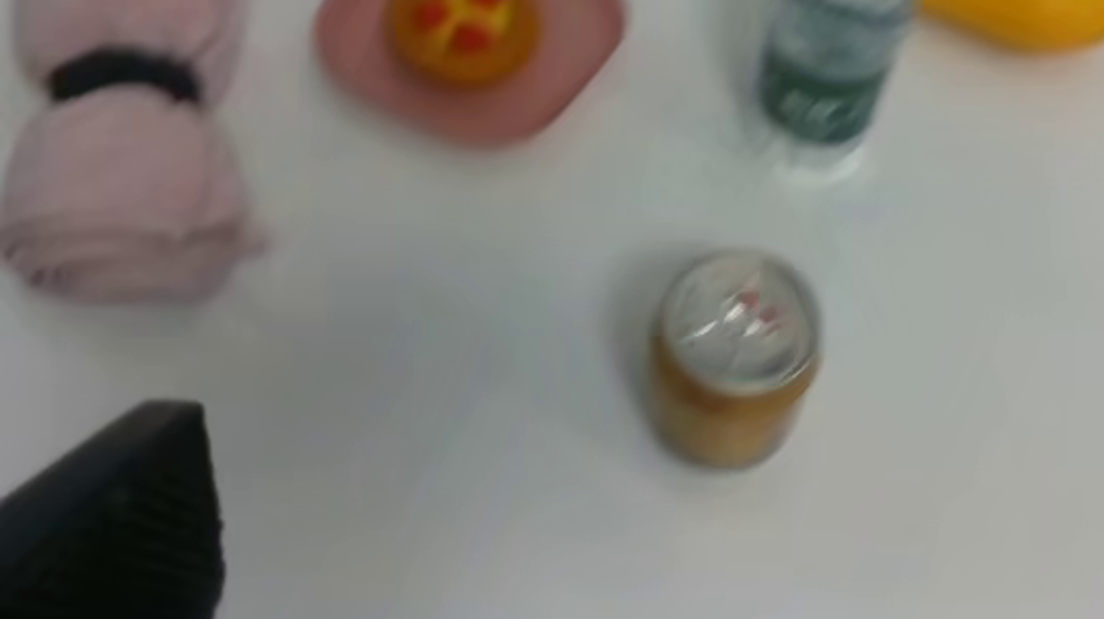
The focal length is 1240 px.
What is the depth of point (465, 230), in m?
0.559
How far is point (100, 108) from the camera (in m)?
0.487
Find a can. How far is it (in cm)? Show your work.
Location: (735, 341)
Edge pixels: (651, 360), (820, 360)
Apparent span = 820 - 651 = 169 px
Actual span ≈ 6.1 cm
Depth = focal length · actual span / apparent span = 1240 · 6.1 / 169 = 44.8 cm
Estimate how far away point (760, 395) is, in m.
0.441
